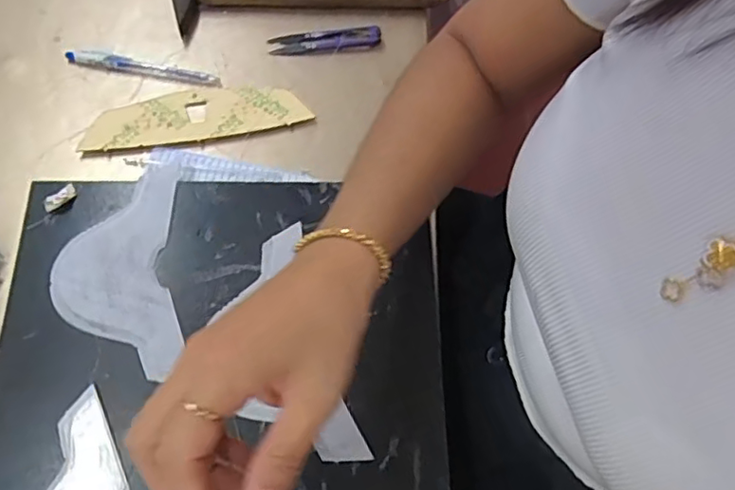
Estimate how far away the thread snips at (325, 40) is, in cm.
54.6
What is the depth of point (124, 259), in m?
0.433
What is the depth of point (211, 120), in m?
0.511
